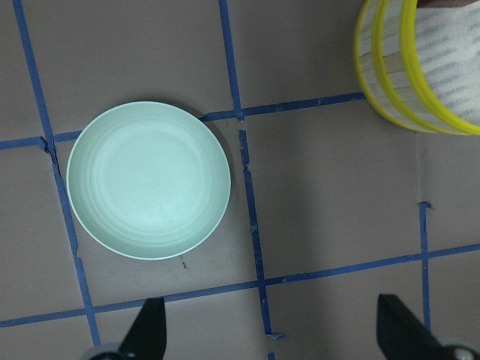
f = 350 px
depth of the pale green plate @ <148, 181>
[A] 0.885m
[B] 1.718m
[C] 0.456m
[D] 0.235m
[C] 0.456m

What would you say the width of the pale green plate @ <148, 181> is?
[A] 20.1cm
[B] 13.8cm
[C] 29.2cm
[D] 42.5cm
[A] 20.1cm

